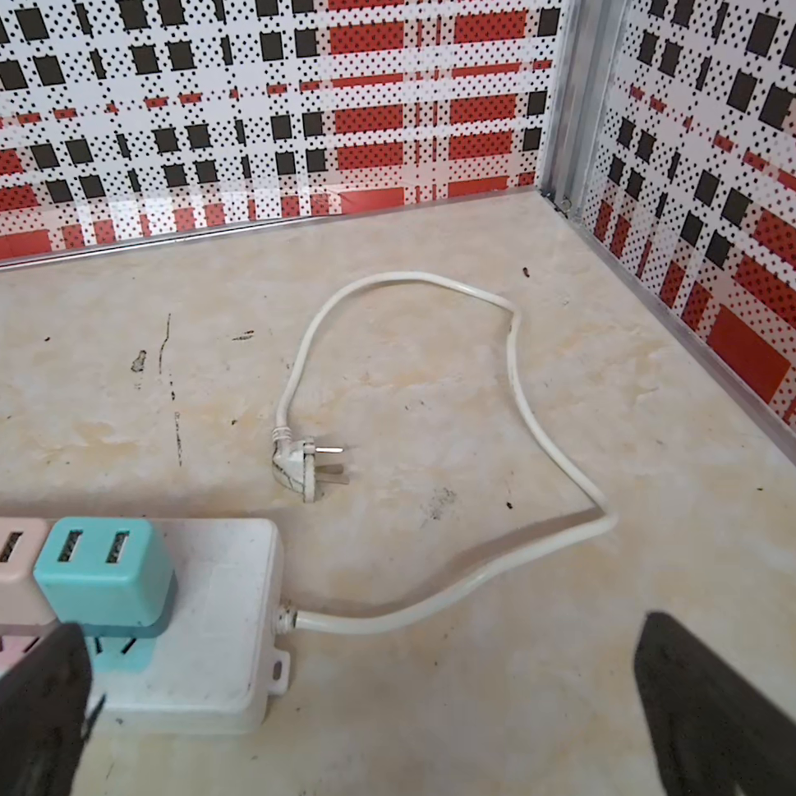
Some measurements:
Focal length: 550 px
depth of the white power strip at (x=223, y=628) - 228mm.
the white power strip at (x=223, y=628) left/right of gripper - Left.
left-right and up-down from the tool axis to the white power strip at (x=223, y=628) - Left 53mm / down 115mm.
